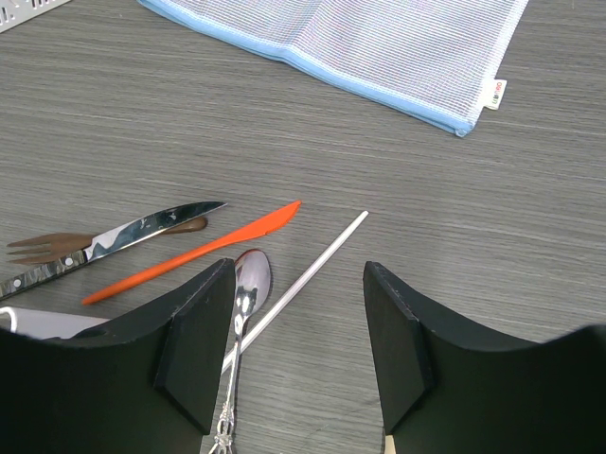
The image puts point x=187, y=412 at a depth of 3.7 inches.
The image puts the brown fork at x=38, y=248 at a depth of 11.9 inches.
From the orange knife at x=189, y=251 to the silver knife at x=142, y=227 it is 1.6 inches.
